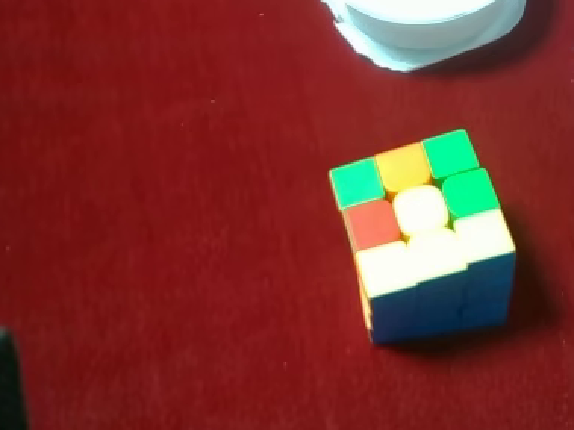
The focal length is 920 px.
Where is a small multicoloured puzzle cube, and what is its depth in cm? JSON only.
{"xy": [429, 238], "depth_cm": 32.2}
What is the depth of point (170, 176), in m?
0.409
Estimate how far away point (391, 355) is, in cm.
35.8
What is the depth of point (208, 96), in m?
0.431
